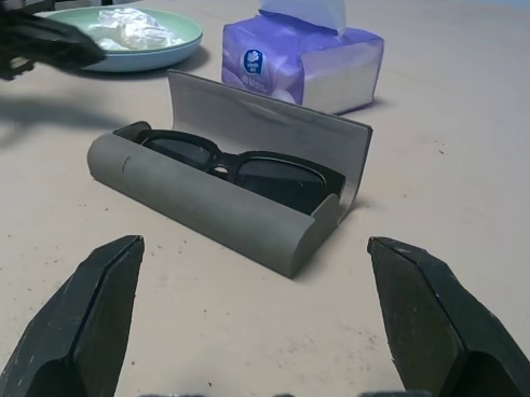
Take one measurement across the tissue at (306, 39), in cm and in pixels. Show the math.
Actual span ~ 13.9 cm
Endpoints: (231, 23), (381, 56)
Apparent span = sqrt((381 - 231)**2 + (56 - 23)**2) = 154 px
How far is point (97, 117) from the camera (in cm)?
35.6
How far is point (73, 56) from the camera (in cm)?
29.2
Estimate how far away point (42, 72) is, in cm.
44.1
